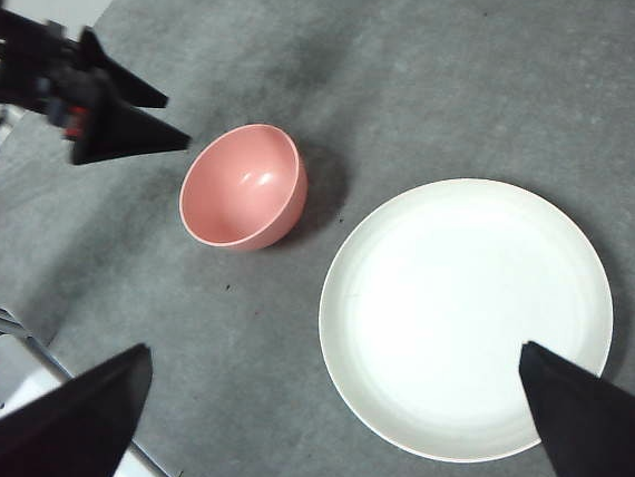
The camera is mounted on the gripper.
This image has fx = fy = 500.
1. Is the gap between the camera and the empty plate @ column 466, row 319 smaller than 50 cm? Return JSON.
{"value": true}
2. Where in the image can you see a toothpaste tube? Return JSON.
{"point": null}
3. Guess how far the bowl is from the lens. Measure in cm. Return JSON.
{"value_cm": 48.9}
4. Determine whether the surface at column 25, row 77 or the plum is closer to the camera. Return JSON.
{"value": null}
